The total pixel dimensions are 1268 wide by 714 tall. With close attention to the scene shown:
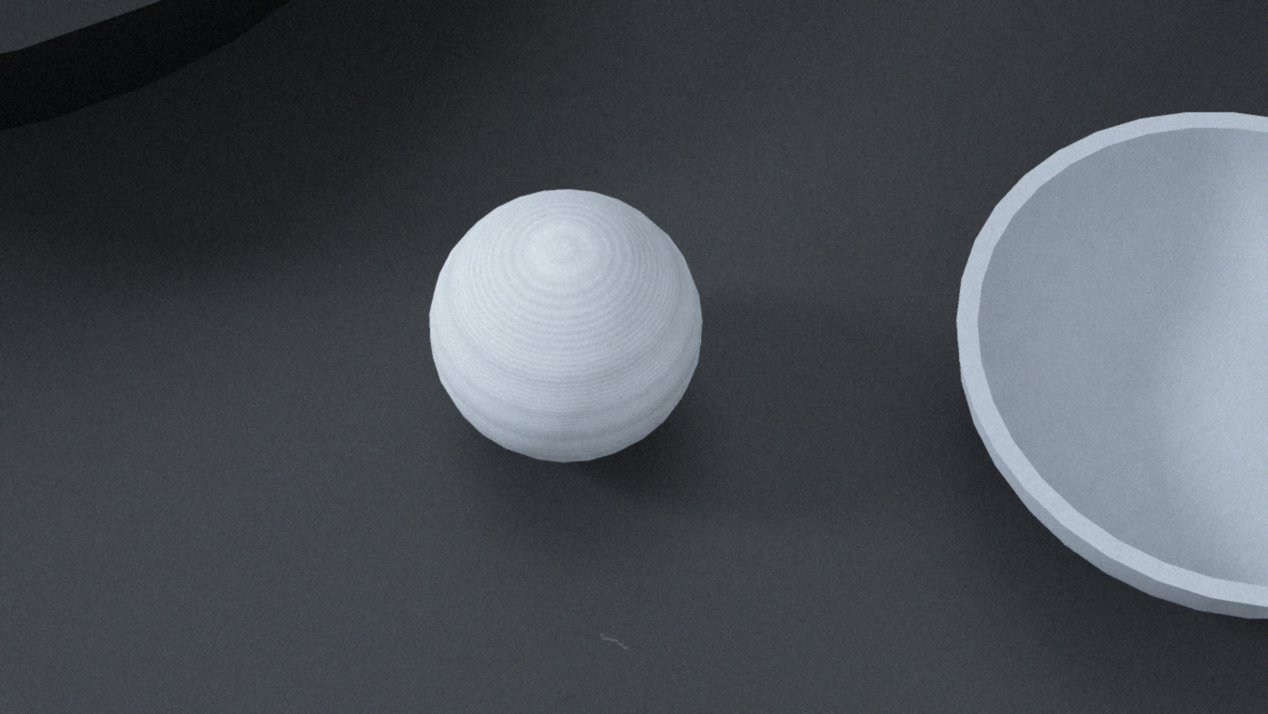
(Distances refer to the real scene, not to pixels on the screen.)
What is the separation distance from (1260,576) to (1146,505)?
20mm

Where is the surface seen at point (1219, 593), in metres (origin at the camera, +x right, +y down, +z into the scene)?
(0.078, 0.032, 0.295)

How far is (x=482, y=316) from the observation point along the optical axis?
0.306 meters

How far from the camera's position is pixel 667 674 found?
0.316m

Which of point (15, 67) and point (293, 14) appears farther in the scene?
point (293, 14)

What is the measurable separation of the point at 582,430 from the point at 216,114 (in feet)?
0.327

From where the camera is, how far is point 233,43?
37.7 centimetres

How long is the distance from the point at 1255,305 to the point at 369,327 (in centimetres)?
13.9

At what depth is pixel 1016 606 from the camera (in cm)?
32.1

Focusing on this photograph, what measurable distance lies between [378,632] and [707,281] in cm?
7.8

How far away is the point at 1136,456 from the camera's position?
330mm

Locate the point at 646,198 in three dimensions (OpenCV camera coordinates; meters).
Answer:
(0.002, -0.026, 0.360)

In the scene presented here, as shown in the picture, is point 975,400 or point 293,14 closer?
point 975,400

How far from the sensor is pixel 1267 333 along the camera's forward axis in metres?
0.341

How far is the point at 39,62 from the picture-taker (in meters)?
0.330

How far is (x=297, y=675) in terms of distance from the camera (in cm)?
31.6

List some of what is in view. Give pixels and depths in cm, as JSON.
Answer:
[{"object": "ball", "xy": [565, 325], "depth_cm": 30.3}]

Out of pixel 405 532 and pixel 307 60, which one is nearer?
pixel 405 532
